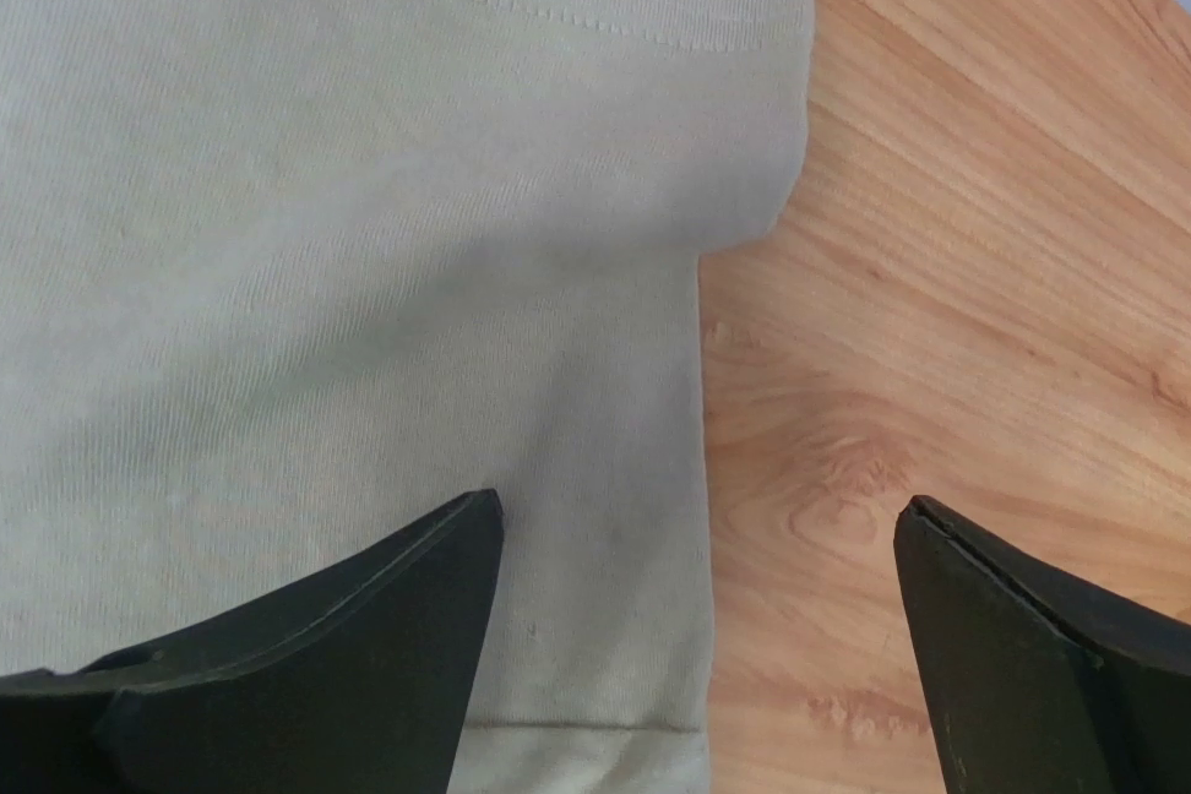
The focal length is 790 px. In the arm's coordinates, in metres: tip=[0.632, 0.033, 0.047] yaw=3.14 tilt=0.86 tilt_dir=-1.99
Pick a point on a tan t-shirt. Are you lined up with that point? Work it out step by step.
Tan t-shirt: at (330, 211)
Going straight down, the gripper lands at: (656, 493)
Offset right in the image ≈ -0.060 m
Offset up in the image ≈ 0.055 m
Image right, in the arm's axes = (cos(yaw), sin(yaw)) = (cos(3.14), sin(3.14)) = (-1.000, 0.002)
Image up, in the arm's axes = (-sin(yaw), cos(yaw)) = (-0.002, -1.000)
Move = offset right * image right + offset up * image up = -0.060 * (-1.000, 0.002) + 0.055 * (-0.002, -1.000) = (0.060, -0.055) m
New position = tip + move = (0.632, 0.033) + (0.060, -0.055) = (0.692, -0.022) m
Length of the move = sqrt(0.060^2 + (-0.055)^2) = 0.081 m
Lined up (within 0.02 m)? 0.081 >= 0.02, so no
